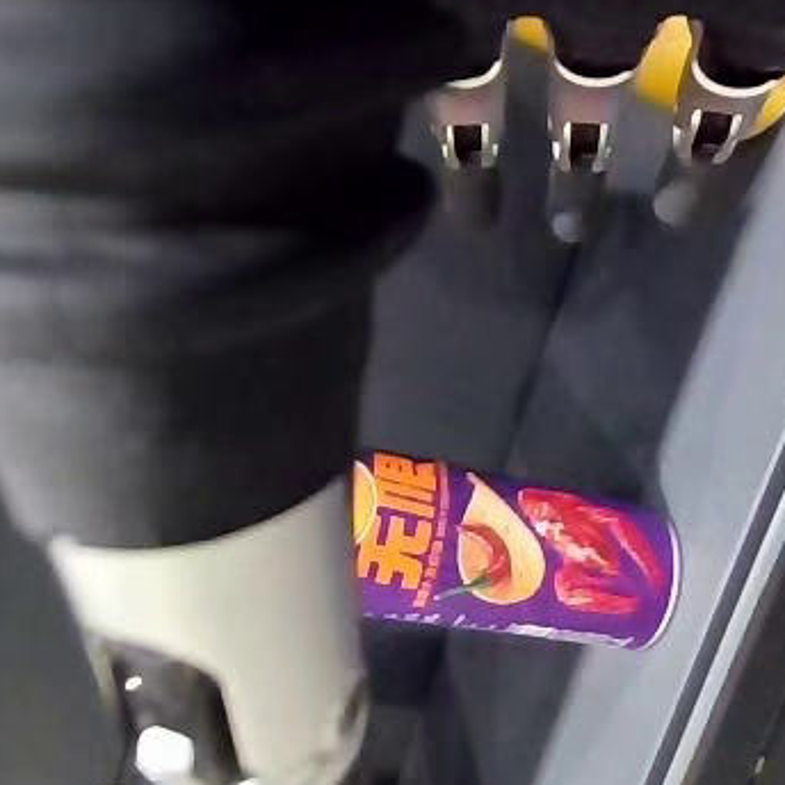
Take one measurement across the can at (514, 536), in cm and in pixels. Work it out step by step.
True size ~ 5.7 cm
Edge pixels: (503, 631), (521, 482)
Apparent size = sqrt((521 - 503)**2 + (631 - 482)**2) = 150 px
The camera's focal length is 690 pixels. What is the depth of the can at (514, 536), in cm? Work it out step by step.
Distance = focal length * true size / apparent size = 690 * 5.7 / 150 = 26.2 cm
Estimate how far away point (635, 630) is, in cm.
27.7
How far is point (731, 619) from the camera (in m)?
0.257
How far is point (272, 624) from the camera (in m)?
0.078
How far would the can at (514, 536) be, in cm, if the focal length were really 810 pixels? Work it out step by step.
Distance = focal length * true size / apparent size = 810 * 5.7 / 150 = 30.8 cm
